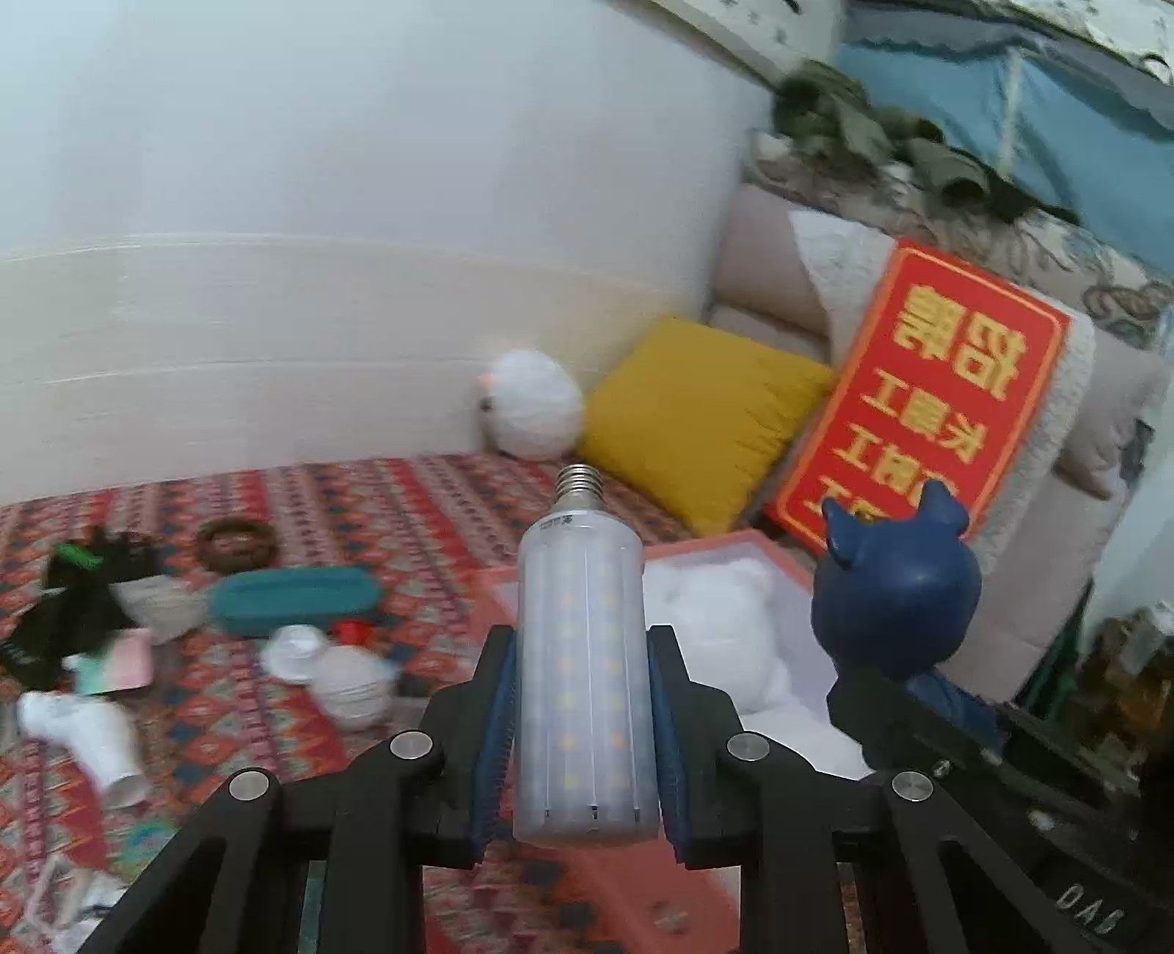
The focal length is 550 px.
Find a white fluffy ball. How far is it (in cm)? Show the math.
Position in the image: (536, 402)
Edges: (534, 350), (534, 460)
Size in the image = 460 - 350 = 110 px
Physical size ≈ 17.9 cm
Distance = focal length × physical size / size in the image = 550 × 17.9 / 110 = 89.5 cm
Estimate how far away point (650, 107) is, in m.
0.80
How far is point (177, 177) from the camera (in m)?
0.44
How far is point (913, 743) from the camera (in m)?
0.11
